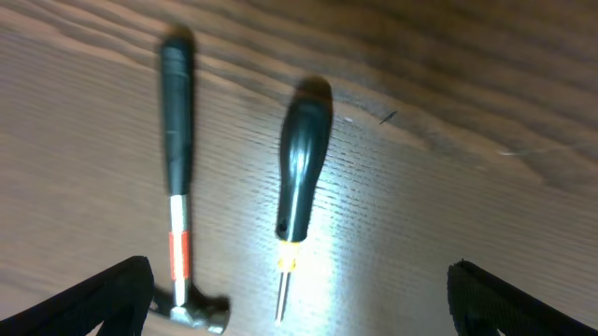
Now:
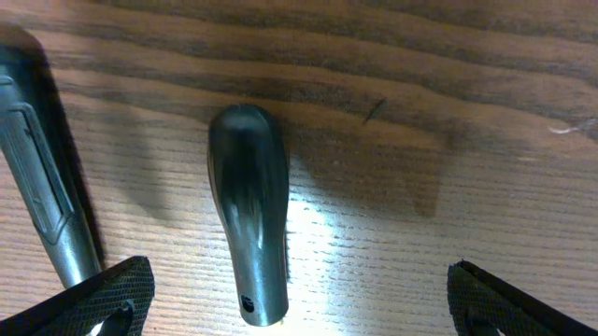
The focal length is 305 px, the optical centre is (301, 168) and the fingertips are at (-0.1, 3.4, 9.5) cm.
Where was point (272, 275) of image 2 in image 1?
[303, 208]
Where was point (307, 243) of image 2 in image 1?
[327, 197]
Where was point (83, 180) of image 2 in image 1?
[195, 127]
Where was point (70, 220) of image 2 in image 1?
[184, 150]
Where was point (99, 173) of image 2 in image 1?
[206, 124]
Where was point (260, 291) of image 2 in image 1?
[293, 216]
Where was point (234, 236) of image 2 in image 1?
[287, 177]
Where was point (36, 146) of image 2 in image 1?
[180, 98]
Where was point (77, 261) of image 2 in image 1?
[178, 178]
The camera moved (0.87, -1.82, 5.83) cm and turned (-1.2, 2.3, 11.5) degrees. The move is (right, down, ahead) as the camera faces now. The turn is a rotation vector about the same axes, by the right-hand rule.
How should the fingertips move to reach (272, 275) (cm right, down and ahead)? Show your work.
Match in image 1: (303, 208)
Lens distortion: small
With the camera's turn undone = (303, 208) rotated by (1.2, -2.3, -11.5) degrees = (298, 202)
Shift in y = 202 - 275 = -73 px
Pixels from centre = 202 - 168 = 34 px
Depth = (focal length · move down - pixels from centre · move ahead) / shift = (305 · (-1.82) - 34 · 5.83) / (-73) = (-555.1 - 198.22) / (-73) = -753.32 / (-73) = 10.3 cm
Right of the camera = (x - centre x) · depth / focal length = (272 - 301) · 10.3 / 305 = -1.0 cm
Down from the camera = (y - centre y) · depth / focal length = (275 - 168) · 10.3 / 305 = 3.6 cm
From the fingertips = (right, down, depth) - fingertips = (-1.0, 3.6, 10.3) - (-0.1, 3.4, 9.5) = (-0.9, 0.2, 0.8) cm
Between the fingers? maybe
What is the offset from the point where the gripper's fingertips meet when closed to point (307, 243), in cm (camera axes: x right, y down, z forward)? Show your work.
Match in image 1: (327, 197)
Lens distortion: small
With the camera's turn undone = (327, 197) rotated by (1.2, -2.3, -11.5) degrees = (319, 186)
Shift in y = 186 - 243 = -57 px
Pixels from centre = 186 - 168 = 18 px
Depth = (focal length · move down - pixels from centre · move ahead) / shift = (305 · (-1.82) - 18 · 5.83) / (-57) = (-555.1 - 104.94) / (-57) = -660.04 / (-57) = 11.6 cm
Right of the camera = (x - centre x) · depth / focal length = (307 - 301) · 11.6 / 305 = 0.2 cm
Down from the camera = (y - centre y) · depth / focal length = (243 - 168) · 11.6 / 305 = 2.9 cm
From the fingertips = (right, down, depth) - fingertips = (0.2, 2.9, 11.6) - (-0.1, 3.4, 9.5) = (0.3, -0.5, 2.1) cm
Between the fingers? no
